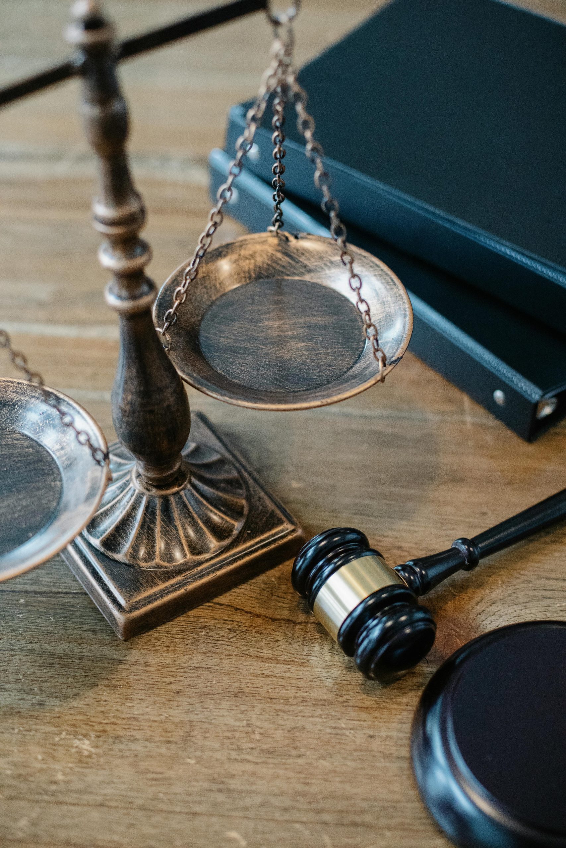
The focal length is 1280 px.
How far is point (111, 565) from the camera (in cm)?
55.0
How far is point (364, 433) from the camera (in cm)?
64.3
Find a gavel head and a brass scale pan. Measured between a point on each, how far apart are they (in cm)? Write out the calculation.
Gavel head: pixel (362, 604), depth ≈ 51.1 cm
Brass scale pan: pixel (284, 321), depth ≈ 55.5 cm
Difference across the image ≈ 12.1 cm
Depth difference = 55.5 − 51.1 = 4.4 cm
Distance = √(difference across the image² + depth difference²) = √(12.1² + 4.4²) = 12.9 cm
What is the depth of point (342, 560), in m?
0.526
